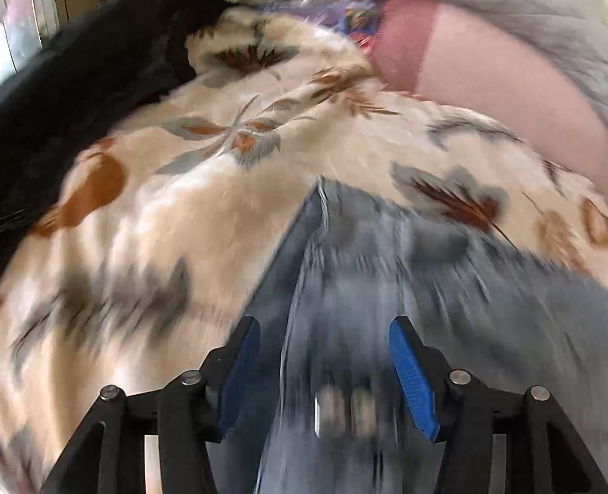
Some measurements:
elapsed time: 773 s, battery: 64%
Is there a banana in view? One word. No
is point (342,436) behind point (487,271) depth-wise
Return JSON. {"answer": false}
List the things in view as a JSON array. ["leaf-patterned blanket", "grey denim garment", "black fabric", "pink fabric", "gripper fingers"]
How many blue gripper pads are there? Two blue pads
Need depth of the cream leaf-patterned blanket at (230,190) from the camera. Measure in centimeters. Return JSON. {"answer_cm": 19.8}
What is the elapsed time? The elapsed time is 773 s.
